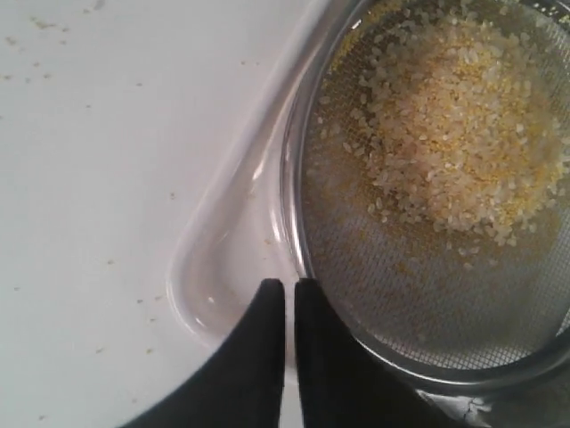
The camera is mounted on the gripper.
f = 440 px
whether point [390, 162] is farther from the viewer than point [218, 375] Yes.
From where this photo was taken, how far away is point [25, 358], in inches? 6.6 inches.
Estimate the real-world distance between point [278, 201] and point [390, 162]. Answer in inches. 2.0 inches.
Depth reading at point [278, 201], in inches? 7.4 inches.
